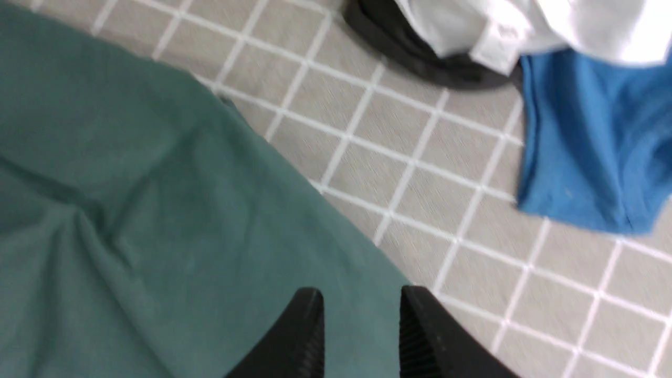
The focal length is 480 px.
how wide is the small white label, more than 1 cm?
yes
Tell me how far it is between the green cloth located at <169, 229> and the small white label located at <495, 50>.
21.6 cm
